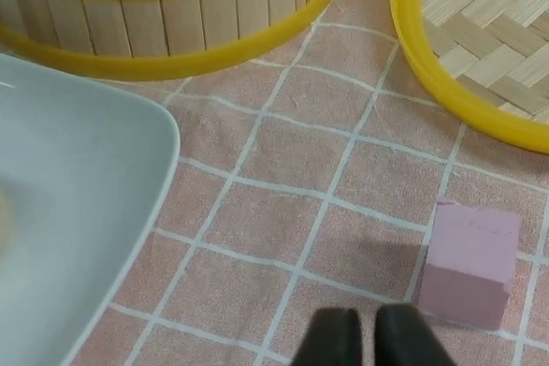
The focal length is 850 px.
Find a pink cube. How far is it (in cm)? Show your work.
Location: (468, 274)
Edges: (459, 322), (481, 208)
Size in pixels = √((481 − 459)² + (322 − 208)²) = 116 px
Real size ≈ 4.7 cm
Distance = focal length × real size / size in pixels = 850 × 4.7 / 116 = 34.4 cm
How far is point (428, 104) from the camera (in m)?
0.430
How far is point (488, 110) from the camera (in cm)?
40.8
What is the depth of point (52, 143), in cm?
40.6
